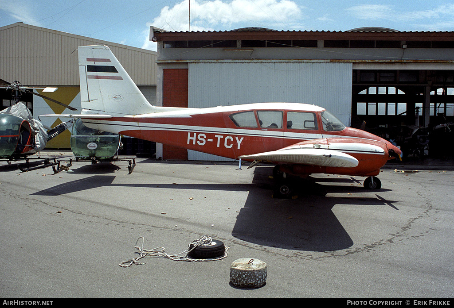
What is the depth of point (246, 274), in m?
3.01
